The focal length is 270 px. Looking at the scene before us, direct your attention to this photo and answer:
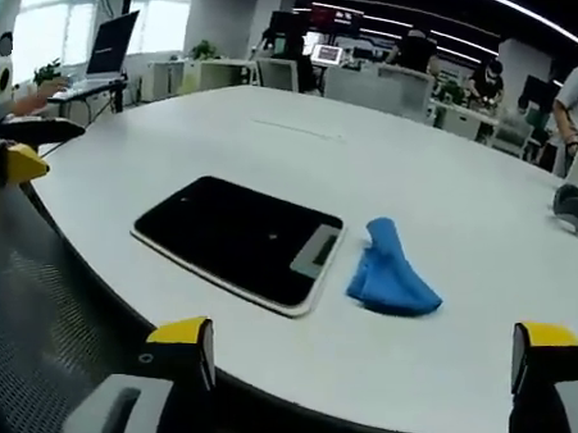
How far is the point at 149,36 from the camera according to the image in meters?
3.92

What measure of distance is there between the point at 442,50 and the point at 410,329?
6.37 metres

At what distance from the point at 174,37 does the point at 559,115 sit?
244.21 inches

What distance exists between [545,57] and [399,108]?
211.23 inches

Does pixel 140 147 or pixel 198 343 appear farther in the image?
pixel 140 147

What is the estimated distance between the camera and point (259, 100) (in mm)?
990

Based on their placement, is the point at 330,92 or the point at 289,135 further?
the point at 330,92

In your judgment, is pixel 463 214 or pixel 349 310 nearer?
pixel 349 310

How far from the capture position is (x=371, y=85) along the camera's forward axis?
124.6 centimetres

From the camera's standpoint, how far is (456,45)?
13.502 feet

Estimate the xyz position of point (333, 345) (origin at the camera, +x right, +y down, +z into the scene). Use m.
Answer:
(0.031, 0.103, 0.196)

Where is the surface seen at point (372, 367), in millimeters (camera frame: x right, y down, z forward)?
(58, 118, 178)

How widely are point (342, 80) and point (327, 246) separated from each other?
4.020 ft

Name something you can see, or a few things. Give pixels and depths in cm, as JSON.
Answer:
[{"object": "cloth", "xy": [388, 274], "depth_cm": 23.3}]

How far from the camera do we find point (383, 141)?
691 millimetres

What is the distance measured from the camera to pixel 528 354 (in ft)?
0.19

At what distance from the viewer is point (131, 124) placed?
630 mm

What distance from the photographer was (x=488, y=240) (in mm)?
325
